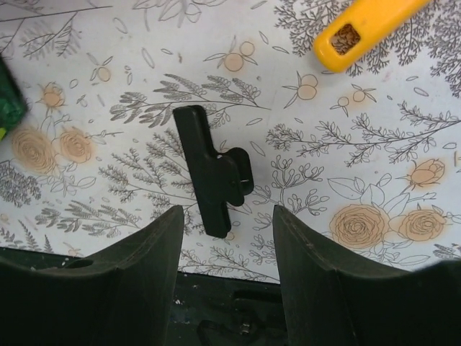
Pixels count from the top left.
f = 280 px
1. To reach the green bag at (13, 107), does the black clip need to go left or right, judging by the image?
left
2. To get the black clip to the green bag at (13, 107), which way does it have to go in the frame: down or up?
up
